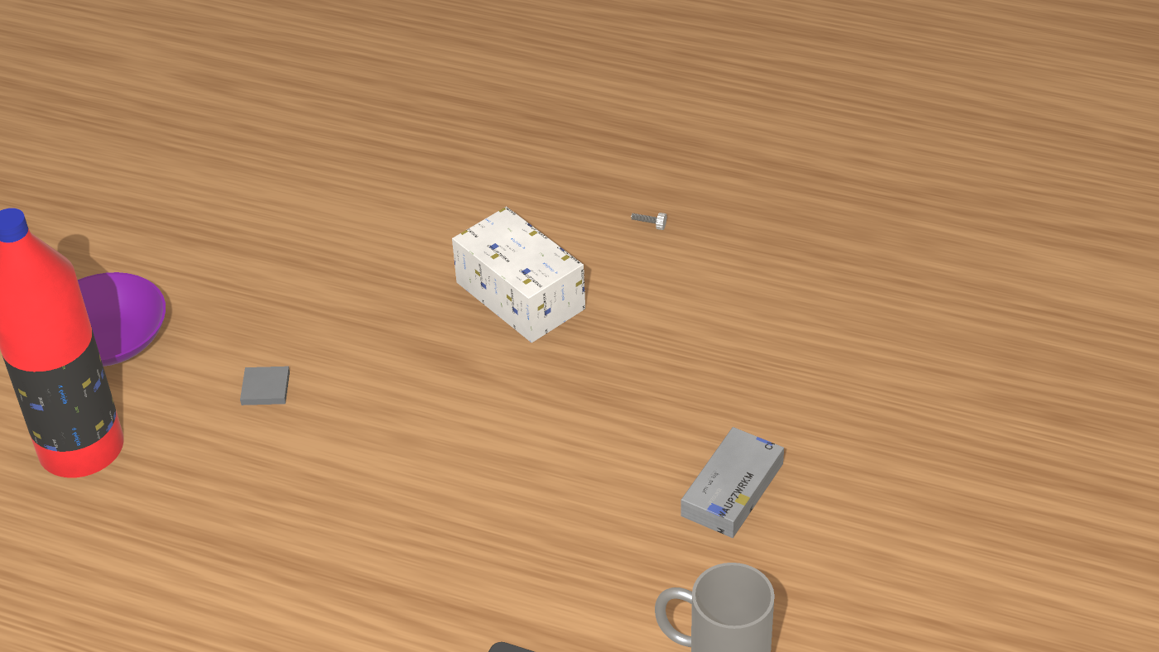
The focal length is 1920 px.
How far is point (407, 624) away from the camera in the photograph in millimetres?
1801

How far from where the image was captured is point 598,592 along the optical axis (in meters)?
1.820

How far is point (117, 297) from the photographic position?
210.8 cm

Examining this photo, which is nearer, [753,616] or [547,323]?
[753,616]

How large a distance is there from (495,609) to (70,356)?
1.551ft

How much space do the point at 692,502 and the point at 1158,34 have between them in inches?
38.85

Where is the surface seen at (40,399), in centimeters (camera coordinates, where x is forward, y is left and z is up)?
(186.2, 52.2, -7.1)

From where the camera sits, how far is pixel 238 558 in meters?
1.864

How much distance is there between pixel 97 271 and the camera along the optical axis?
7.093 feet

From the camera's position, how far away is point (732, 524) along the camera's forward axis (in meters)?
1.846

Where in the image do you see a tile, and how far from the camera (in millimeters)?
(265,385), 2015 millimeters

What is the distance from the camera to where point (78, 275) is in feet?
7.083

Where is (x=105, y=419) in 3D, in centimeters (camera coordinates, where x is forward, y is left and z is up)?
(192.2, 47.4, -9.3)

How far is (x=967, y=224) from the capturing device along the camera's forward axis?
2171mm

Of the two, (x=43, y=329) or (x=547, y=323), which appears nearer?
(x=43, y=329)

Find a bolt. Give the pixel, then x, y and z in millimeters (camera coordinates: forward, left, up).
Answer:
(646,218), at (2178, -76, 122)

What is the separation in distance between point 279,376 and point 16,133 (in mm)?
568

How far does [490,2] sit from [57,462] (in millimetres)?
902
